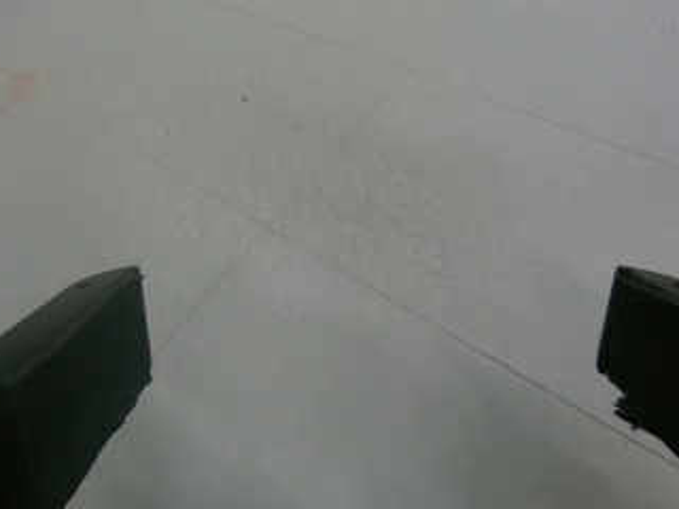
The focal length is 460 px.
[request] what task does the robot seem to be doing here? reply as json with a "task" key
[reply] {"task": "unclear, the gripper is open over an empty surface"}
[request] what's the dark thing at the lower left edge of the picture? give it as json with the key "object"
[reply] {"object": "black gripper finger"}
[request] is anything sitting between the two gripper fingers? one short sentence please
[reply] no, there's only the bare pale surface between them.
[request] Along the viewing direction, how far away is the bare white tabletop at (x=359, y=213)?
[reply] 162 millimeters
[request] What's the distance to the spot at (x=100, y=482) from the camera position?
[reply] 127 millimeters
